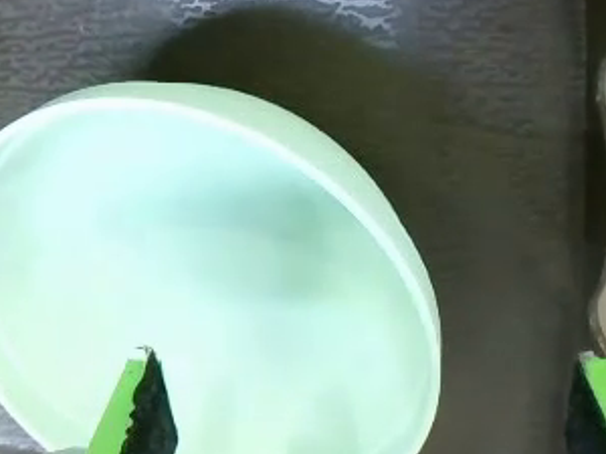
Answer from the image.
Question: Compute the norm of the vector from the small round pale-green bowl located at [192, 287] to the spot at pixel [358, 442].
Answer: 57 mm

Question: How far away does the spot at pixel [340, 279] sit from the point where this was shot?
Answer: 177 mm

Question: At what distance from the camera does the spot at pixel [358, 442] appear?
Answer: 170 mm

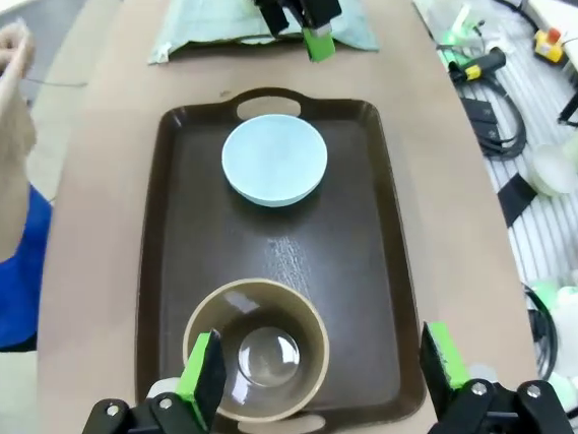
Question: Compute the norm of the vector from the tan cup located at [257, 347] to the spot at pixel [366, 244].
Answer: 164 mm

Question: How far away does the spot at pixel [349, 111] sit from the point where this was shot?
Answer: 475 mm

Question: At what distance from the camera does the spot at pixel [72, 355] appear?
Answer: 349 mm

